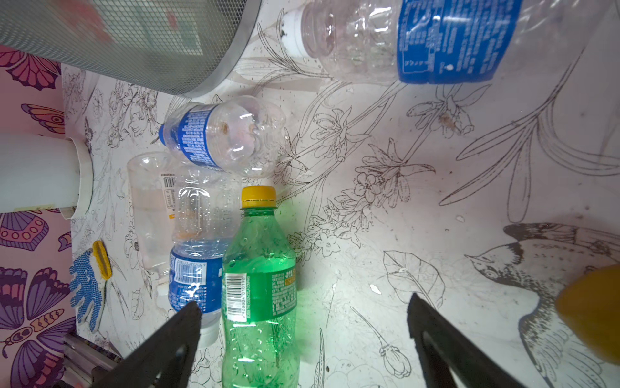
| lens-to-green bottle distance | 16.3 cm. |
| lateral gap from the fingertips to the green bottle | Left by 3.5 cm. |
